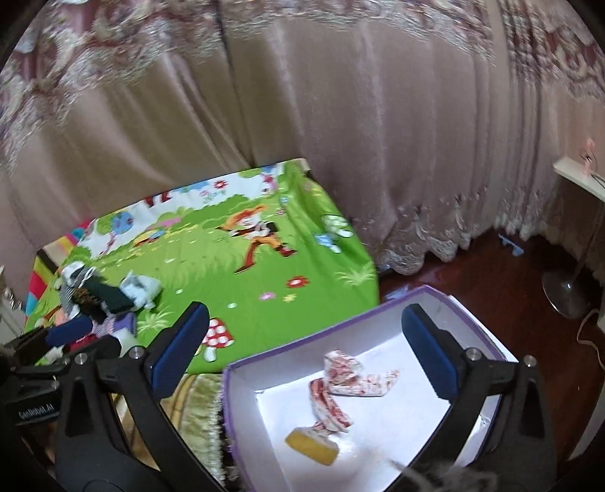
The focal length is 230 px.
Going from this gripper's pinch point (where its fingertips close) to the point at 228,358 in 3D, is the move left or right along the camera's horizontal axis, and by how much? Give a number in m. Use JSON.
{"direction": "left", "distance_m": 0.099}

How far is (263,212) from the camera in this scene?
57.5 cm

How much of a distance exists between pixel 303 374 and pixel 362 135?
644 mm

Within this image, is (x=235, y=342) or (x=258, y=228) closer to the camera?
(x=235, y=342)

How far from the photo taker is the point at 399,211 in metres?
0.864

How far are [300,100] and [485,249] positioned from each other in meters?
1.401

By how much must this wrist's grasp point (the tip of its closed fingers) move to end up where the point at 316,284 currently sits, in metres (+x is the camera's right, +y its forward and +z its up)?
(0.015, 0.218, -0.038)

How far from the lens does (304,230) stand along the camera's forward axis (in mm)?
461

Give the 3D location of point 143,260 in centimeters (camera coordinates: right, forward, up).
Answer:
(-39.9, 46.9, -6.3)

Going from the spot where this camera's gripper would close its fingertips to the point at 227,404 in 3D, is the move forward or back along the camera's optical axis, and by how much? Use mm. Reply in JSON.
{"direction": "forward", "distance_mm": 66}

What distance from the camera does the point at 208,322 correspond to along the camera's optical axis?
4.18 inches

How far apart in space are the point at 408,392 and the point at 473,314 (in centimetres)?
88.8

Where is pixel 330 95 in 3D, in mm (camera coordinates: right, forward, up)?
(70, 575, 395)

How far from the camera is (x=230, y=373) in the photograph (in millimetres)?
232

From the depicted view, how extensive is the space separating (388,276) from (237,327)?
97.7cm

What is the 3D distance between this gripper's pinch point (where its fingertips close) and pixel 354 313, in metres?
0.189

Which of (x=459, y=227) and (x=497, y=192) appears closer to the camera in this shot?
(x=459, y=227)

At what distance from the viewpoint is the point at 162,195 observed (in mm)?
676

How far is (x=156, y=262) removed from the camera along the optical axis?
0.458 meters

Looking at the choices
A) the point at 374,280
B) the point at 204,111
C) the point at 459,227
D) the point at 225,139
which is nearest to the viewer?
the point at 374,280

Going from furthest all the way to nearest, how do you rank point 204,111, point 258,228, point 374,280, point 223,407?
point 204,111, point 258,228, point 374,280, point 223,407

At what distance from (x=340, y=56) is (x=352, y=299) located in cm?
61.2

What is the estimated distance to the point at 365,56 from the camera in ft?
1.664

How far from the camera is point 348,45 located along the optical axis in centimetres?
47.5

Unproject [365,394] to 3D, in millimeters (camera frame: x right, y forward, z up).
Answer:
(84, 265, -225)

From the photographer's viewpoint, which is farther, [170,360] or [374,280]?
[374,280]

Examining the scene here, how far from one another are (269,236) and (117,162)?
56.9 centimetres
